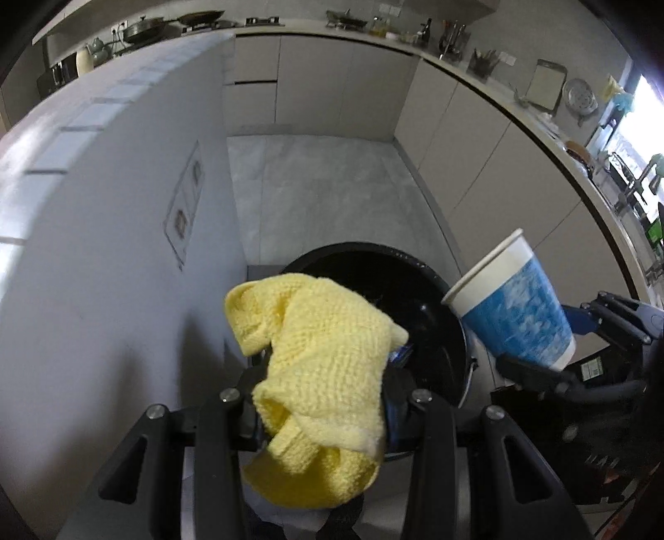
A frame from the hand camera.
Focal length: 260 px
Of the spot at (396, 411) and the spot at (415, 223), the one sitting further away is the spot at (415, 223).
The estimated depth of the spot at (421, 311) from the camera is 31.6 cm.
Between the spot at (351, 134) and the spot at (215, 358), the more distant from the lens is the spot at (351, 134).
The depth at the spot at (179, 203) is 26.5 cm.
